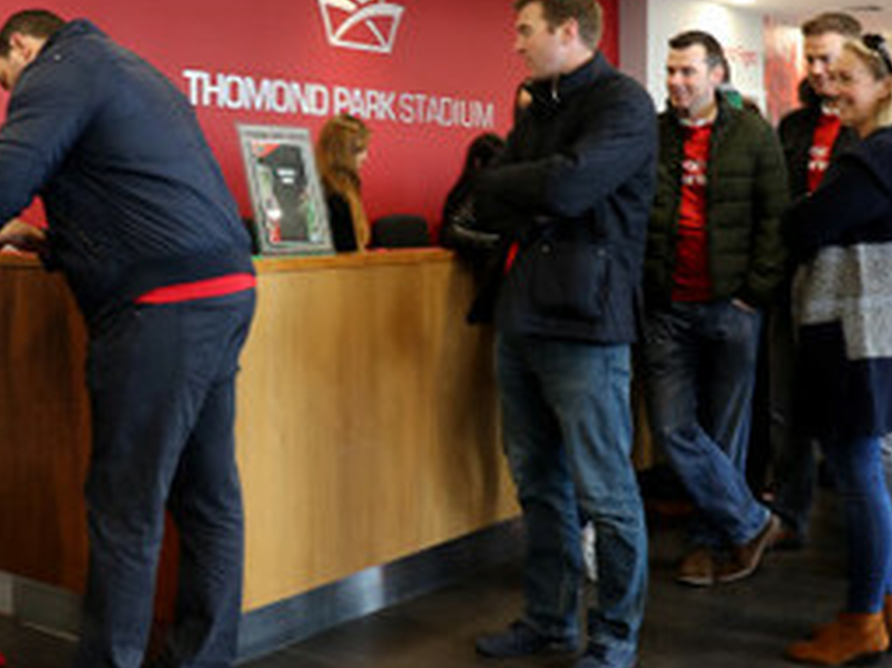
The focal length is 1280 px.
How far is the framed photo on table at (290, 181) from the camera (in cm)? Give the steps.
Edge pixels: (275, 125), (296, 255)
Real span ≈ 38.8 cm
Apparent span = sqrt((296 - 275)^2 + (255 - 125)^2) = 132 px
Depth = focal length * real span / apparent span = 1280 * 38.8 / 132 = 376.2 cm
